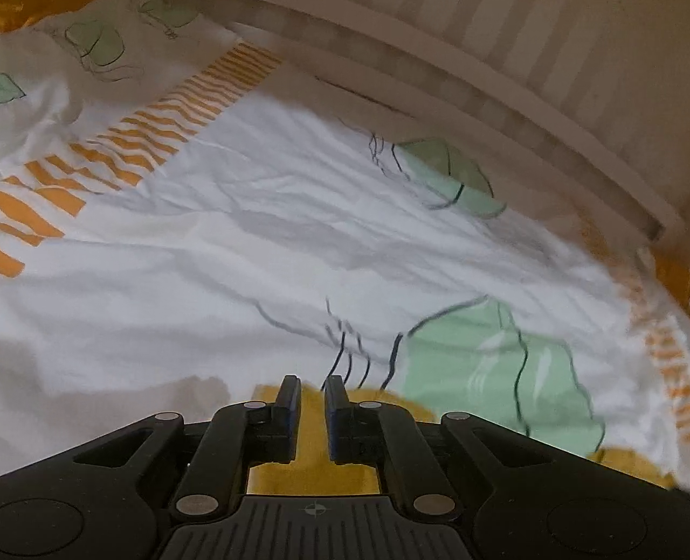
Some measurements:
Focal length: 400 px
The camera's distance to the slatted white wooden rail seen at (x=508, y=60) comes out to 31.7 inches.
How much farther the point at (x=511, y=217) is than the point at (x=283, y=275) from the camera: 13.1 inches.
Between the point at (x=601, y=224) and the point at (x=484, y=342), the one more in the foreground is the point at (x=484, y=342).
From the lens, the point at (x=121, y=363) is about 7.2 inches away.
